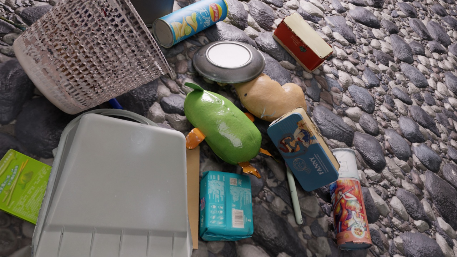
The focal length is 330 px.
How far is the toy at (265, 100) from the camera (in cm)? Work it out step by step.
Edge pixels: (242, 105), (299, 86)
Actual size across the view: about 14.4 cm
Size in the image = sqrt((299 - 242)^2 + (105 - 86)^2) = 60 px
Depth = focal length * actual size / size in the image = 330 * 14.4 / 60 = 79.2 cm
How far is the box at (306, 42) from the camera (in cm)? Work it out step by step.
Edge pixels: (281, 20), (323, 62)
Actual size across the view: about 17.1 cm
Size in the image = sqrt((323 - 281)^2 + (62 - 20)^2) = 59 px
Depth = focal length * actual size / size in the image = 330 * 17.1 / 59 = 95.6 cm
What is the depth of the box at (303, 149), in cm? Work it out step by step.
Edge pixels: (284, 114), (328, 184)
Actual size across the view: about 18.0 cm
Size in the image = sqrt((328 - 284)^2 + (184 - 114)^2) = 83 px
Depth = focal length * actual size / size in the image = 330 * 18.0 / 83 = 71.6 cm
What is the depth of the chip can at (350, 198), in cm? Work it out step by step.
Edge pixels: (338, 148), (355, 249)
Actual size across the view: about 22.8 cm
Size in the image = sqrt((355 - 338)^2 + (249 - 148)^2) = 102 px
Depth = focal length * actual size / size in the image = 330 * 22.8 / 102 = 73.8 cm
